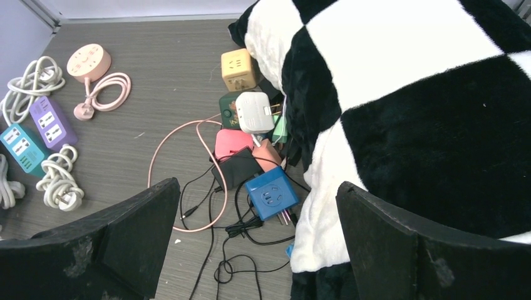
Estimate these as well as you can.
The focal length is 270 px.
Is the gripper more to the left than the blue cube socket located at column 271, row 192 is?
yes
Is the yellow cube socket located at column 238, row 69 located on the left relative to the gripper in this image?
yes
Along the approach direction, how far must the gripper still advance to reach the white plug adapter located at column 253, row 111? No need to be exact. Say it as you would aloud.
two hundred thirty-nine millimetres
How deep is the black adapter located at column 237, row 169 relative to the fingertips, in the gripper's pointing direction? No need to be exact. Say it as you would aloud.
one hundred seventy-five millimetres
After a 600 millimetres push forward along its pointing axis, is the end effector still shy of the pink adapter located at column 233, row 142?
no
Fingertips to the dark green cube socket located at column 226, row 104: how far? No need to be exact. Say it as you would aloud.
three hundred twenty-six millimetres
